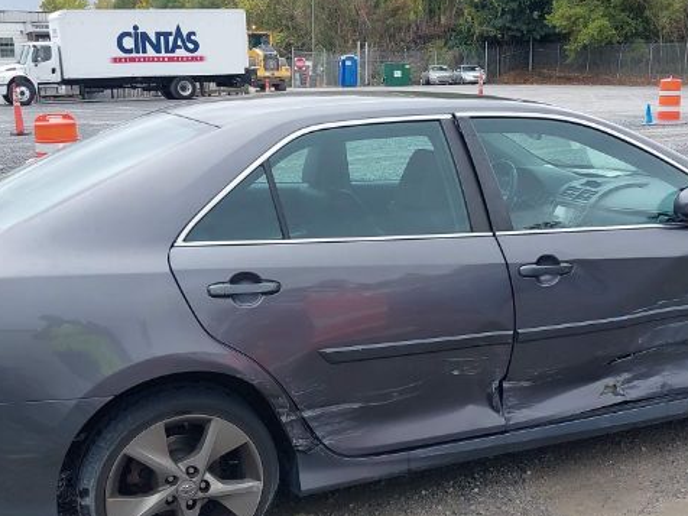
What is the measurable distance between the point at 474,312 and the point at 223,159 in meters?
1.06

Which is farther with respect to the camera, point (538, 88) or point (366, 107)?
point (538, 88)

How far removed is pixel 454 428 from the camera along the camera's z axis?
12.2 ft

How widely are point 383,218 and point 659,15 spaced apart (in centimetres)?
6107

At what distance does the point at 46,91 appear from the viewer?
40.2m

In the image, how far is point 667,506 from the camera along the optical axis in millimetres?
3837

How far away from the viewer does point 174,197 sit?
11.4 ft

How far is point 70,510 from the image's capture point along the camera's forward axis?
3.40m

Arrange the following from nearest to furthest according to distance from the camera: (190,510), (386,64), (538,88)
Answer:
(190,510) → (538,88) → (386,64)

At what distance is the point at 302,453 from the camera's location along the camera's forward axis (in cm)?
353

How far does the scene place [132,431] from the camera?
10.7 feet

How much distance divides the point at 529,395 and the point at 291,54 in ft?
210

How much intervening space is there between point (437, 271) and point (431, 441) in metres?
0.63

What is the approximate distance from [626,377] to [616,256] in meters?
0.50

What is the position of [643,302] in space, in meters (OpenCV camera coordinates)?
(1.20, 0.18, 4.04)

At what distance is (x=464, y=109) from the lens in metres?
4.06

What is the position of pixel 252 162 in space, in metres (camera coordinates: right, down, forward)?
(-0.32, -0.33, 3.60)

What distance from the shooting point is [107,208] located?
3.43 m

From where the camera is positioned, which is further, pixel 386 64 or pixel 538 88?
pixel 386 64

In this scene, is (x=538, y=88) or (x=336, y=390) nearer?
(x=336, y=390)

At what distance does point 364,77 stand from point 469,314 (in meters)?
61.2

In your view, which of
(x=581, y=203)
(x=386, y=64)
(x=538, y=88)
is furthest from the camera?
(x=386, y=64)

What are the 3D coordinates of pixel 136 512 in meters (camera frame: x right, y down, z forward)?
(-0.68, 0.84, 3.31)
